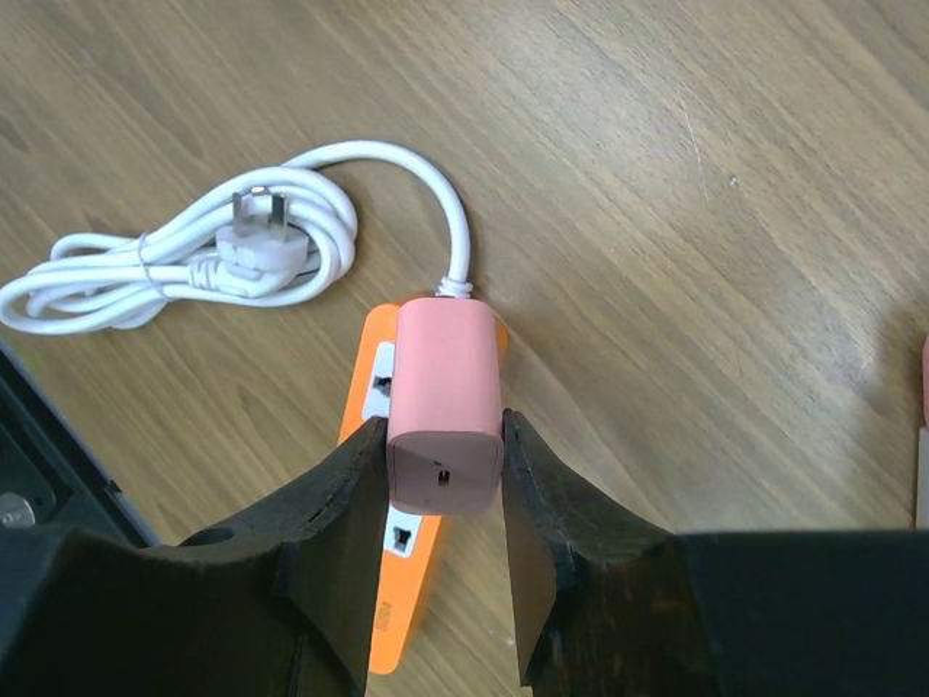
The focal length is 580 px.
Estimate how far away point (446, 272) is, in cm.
23.2
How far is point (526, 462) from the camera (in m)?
0.11
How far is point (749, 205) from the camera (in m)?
0.19
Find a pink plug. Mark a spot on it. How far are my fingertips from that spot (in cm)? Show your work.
Where the fingertips would meet: at (447, 427), depth ≈ 14.9 cm
Pink plug: at (446, 405), depth ≈ 12.9 cm
Forward = object depth − fingertip depth = 12.9 − 14.9 = -2.0 cm
Right of the fingertips ≈ 0.0 cm
Down from the fingertips ≈ -0.7 cm
Total distance = √(forward² + right² + down²) = √((-2.0)² + 0.0² + (-0.7)²) = 2.1 cm
